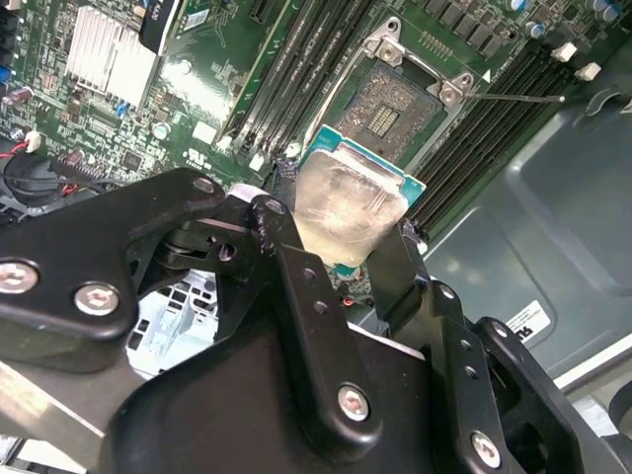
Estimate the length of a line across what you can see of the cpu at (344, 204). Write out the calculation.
Physical size ≈ 4.1 cm
Opposite edges: (296, 175), (386, 230)
Apparent size = √((386 - 296)² + (230 - 175)²) = 105 px
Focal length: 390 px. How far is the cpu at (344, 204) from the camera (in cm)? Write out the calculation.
Distance from the camera = focal length · physical size / apparent size = 390 · 4.1 / 105 = 15.2 cm
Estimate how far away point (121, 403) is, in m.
0.06
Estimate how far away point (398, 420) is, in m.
0.07
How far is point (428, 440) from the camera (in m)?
0.07
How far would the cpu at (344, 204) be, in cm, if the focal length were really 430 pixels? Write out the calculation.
Distance from the camera = focal length · physical size / apparent size = 430 · 4.1 / 105 = 16.8 cm
